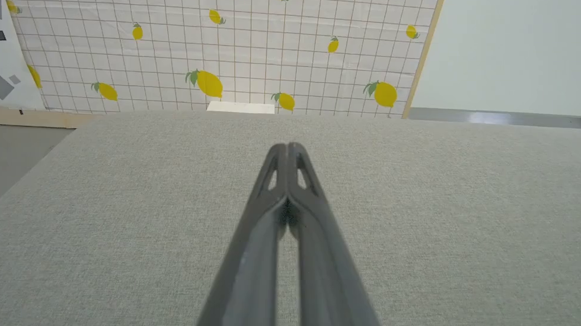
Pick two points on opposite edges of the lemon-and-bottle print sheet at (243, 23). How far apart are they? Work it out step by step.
Actual span ≈ 125.3 cm
Opposite edges: (14, 23), (431, 23)
Span in pixels = 431 − 14 = 417 px
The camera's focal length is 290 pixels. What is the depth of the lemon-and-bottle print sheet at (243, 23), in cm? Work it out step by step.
Distance = focal length × actual span / span in pixels = 290 × 125.3 / 417 = 87.1 cm
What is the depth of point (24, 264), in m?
0.22
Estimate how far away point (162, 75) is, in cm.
93.6
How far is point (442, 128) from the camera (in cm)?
45.9
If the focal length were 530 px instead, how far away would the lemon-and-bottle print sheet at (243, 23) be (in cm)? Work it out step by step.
Distance = focal length × actual span / span in pixels = 530 × 125.3 / 417 = 159.3 cm
